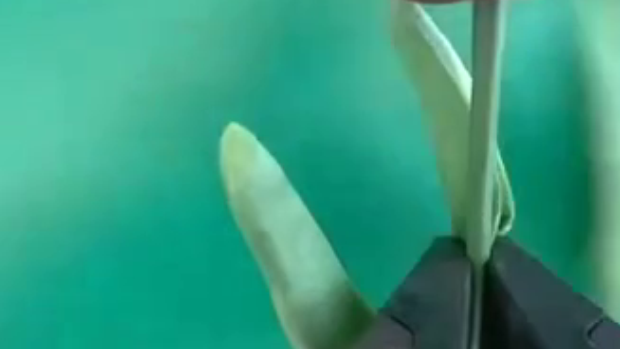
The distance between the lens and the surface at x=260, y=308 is 0.152 m.
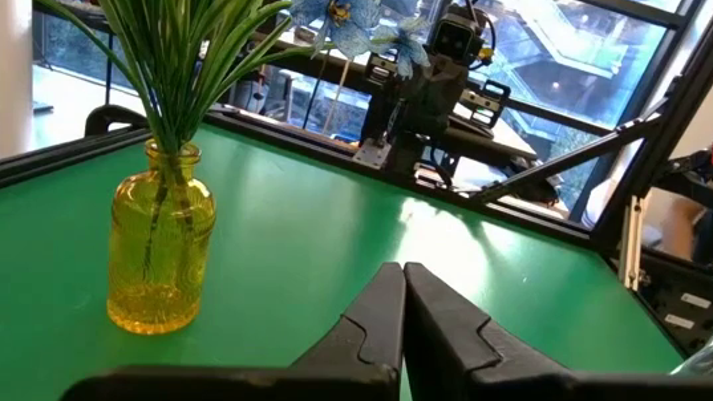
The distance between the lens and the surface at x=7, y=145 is 1.965 m.
